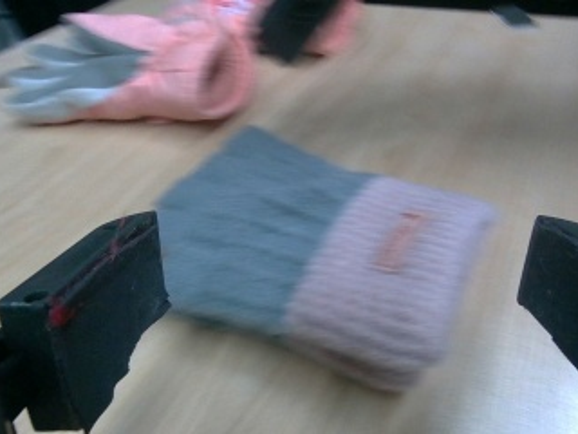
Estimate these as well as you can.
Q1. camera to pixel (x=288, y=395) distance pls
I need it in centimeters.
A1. 14.4

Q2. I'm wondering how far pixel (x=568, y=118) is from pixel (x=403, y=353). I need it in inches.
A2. 8.0

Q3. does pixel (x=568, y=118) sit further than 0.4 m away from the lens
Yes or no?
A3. no

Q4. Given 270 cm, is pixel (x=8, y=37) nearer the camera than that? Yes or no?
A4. yes

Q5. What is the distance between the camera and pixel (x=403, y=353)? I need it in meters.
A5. 0.126

